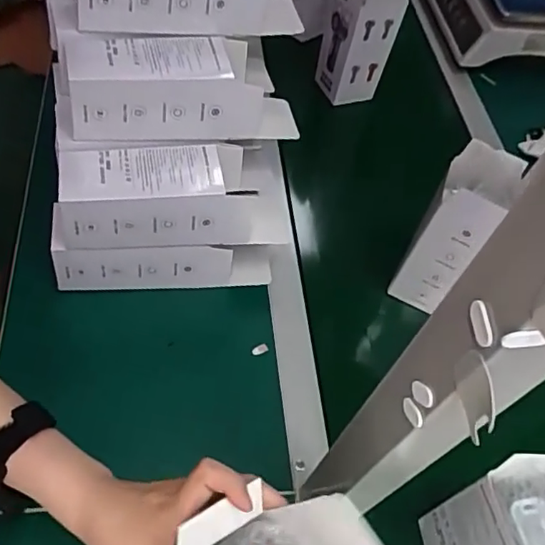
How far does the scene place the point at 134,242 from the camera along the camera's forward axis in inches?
22.93

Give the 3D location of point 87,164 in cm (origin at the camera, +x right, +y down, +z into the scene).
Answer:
(-19.0, -11.1, 56.3)

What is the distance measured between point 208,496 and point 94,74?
396 mm

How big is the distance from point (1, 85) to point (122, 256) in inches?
65.28

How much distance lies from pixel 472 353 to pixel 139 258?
0.44 metres

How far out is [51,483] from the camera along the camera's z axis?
0.37m

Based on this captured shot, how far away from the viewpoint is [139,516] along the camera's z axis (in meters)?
0.35

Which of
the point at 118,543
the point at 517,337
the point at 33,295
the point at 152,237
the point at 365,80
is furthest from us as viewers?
the point at 365,80

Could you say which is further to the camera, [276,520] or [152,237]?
[152,237]

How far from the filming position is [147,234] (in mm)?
578

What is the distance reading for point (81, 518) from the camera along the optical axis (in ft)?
1.18

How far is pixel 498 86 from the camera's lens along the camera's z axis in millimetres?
965

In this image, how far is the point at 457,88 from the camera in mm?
991

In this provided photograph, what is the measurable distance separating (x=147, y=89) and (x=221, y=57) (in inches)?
4.09

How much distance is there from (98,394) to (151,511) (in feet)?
1.41

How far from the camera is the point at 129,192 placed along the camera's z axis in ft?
1.77

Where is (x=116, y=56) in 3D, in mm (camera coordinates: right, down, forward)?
(-156, -215, 547)

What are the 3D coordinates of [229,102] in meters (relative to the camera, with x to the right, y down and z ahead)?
(-0.045, -0.175, 0.572)

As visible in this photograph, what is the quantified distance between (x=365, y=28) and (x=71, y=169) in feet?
1.49

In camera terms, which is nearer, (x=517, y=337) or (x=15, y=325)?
(x=517, y=337)

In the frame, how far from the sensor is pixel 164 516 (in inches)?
13.50

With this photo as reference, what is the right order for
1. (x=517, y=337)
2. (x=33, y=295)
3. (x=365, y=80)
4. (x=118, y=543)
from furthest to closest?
(x=365, y=80) → (x=33, y=295) → (x=118, y=543) → (x=517, y=337)

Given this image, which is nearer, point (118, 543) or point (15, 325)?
point (118, 543)
